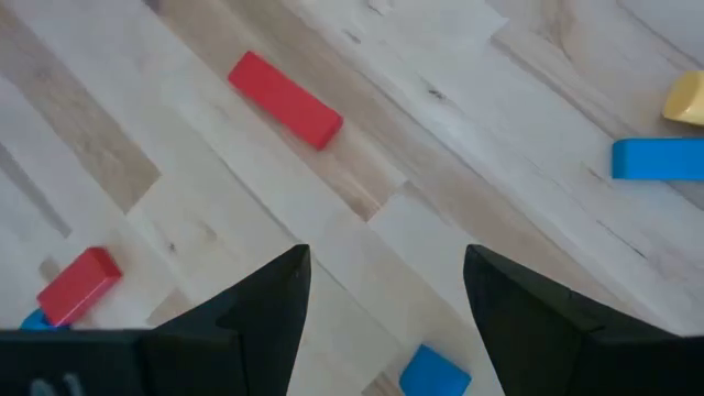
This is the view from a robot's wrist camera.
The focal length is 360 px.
| Euclidean distance to the red block at (311, 120) from fingertips | 0.172 m |
| the blue block at (666, 158) lateral offset | right by 0.178 m |
| gripper advance to level with the yellow block at (683, 109) | 0.121 m |
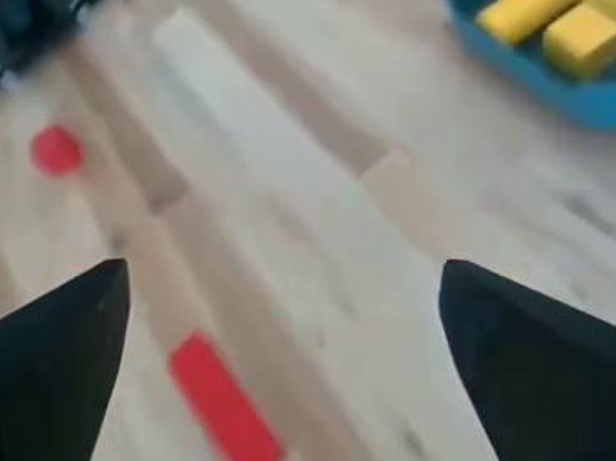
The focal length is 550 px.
| Euclidean distance to the yellow block at (586, 34) from fingertips | 0.311 m |
| the red block at (235, 426) lateral offset | left by 0.011 m |
| gripper advance to level with the red block at (235, 426) | 0.155 m |
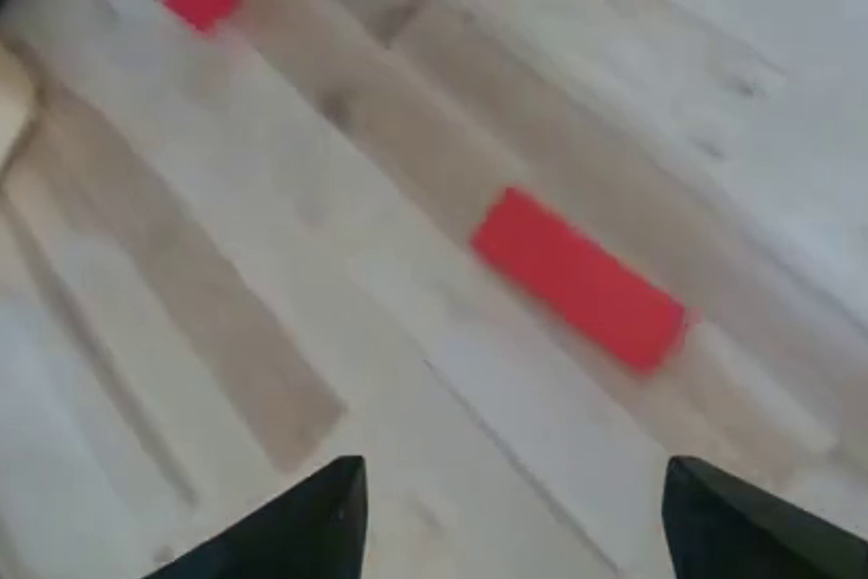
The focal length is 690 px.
| Euclidean distance to the red block at (628, 316) from fingertips | 0.161 m |
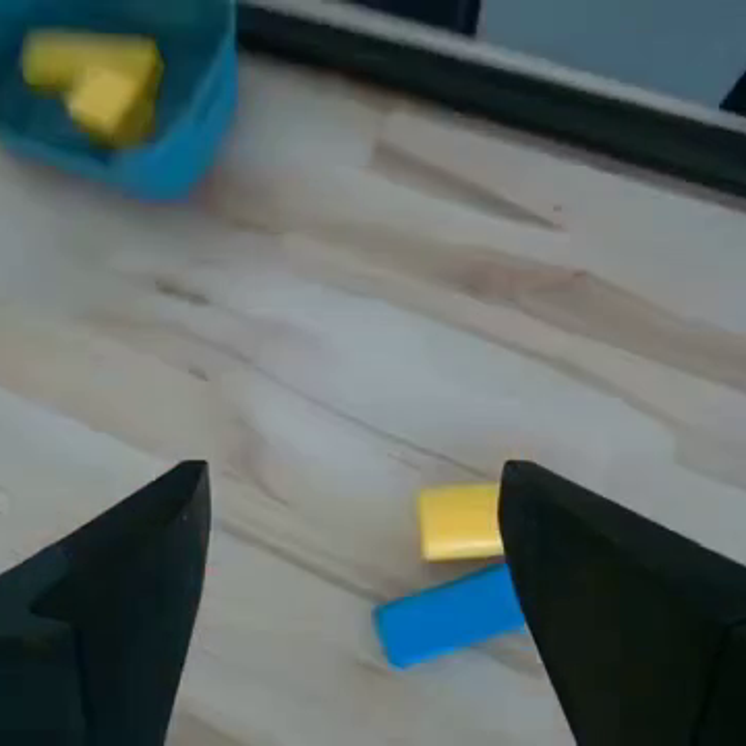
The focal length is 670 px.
| Euclidean distance to the yellow block at (456, 506) from fingertips | 0.180 m |
